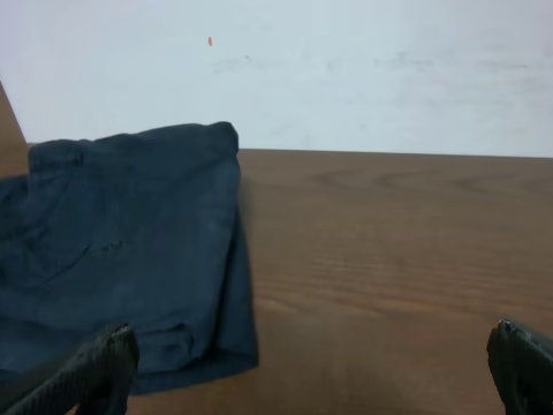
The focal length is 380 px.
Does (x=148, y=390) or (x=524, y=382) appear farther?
(x=148, y=390)

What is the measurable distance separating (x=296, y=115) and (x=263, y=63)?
0.09 meters

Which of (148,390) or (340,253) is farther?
(340,253)

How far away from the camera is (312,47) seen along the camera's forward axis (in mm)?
538

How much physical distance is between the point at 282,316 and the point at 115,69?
1.612 ft

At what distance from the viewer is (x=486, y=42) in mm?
491

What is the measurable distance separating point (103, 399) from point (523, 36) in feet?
2.00

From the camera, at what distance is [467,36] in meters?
0.49

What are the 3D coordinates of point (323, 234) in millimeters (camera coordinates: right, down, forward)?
(53, 30, 417)

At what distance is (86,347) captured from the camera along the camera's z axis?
80 mm

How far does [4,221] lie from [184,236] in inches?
6.98

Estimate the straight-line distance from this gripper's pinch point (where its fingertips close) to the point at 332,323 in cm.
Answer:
22.5

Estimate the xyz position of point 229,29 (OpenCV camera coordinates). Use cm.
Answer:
(-6.6, -25.6, 54.6)

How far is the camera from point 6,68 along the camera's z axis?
0.64 meters

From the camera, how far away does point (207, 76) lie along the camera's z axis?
587 millimetres

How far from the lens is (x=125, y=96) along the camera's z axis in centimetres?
62.7

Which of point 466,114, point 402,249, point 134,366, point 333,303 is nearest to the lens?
point 134,366

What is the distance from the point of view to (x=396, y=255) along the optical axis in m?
0.38

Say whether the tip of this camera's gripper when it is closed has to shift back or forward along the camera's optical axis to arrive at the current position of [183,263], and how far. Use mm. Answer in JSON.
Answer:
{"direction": "forward", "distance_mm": 189}

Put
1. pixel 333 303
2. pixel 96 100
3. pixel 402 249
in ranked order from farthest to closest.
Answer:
1. pixel 96 100
2. pixel 402 249
3. pixel 333 303

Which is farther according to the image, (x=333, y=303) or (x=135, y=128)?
(x=135, y=128)

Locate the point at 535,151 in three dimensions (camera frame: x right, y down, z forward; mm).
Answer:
(412, -89, 554)

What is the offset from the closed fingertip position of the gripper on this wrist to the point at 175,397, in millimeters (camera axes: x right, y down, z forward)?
(-78, 96, 169)

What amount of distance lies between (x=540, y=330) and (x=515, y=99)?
380 mm

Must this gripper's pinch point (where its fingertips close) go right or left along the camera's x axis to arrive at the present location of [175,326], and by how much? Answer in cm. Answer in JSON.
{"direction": "left", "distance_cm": 7.4}

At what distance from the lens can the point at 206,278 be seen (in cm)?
27.2

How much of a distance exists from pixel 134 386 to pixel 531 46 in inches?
23.99
